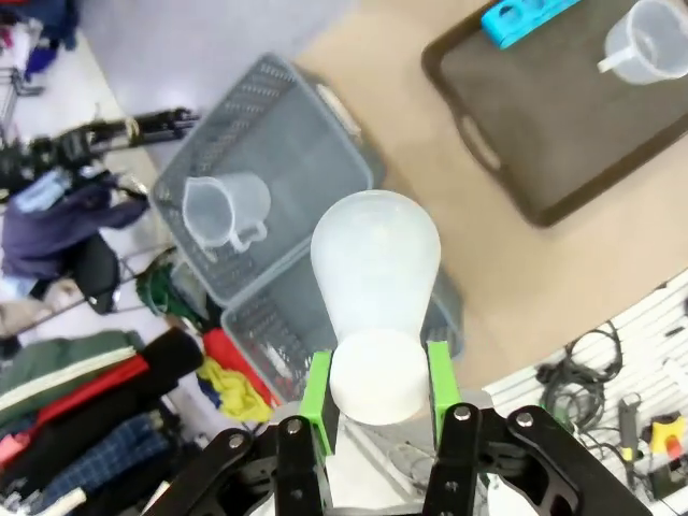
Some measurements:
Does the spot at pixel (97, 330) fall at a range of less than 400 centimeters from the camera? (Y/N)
Y
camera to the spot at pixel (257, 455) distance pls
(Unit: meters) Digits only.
0.098
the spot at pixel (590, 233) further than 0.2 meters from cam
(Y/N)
Y
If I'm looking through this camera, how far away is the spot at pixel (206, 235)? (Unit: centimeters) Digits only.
55.9
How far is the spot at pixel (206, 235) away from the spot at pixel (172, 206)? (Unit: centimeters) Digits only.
8.6
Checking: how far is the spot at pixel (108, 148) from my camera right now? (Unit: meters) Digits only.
1.032
